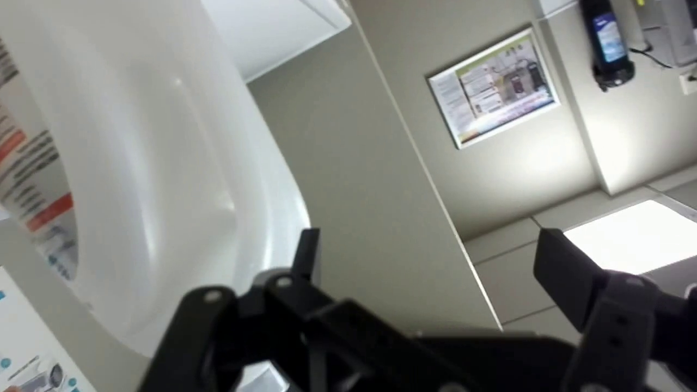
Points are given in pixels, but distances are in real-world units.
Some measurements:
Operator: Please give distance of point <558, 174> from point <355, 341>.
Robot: 2774 mm
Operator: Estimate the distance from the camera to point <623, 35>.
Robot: 2078 mm
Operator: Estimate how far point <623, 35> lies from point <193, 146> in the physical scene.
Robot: 2539 mm
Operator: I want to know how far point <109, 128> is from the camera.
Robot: 173 mm
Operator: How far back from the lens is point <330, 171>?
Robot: 1123 mm
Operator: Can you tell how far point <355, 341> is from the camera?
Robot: 84 mm
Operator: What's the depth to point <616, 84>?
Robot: 2085 mm
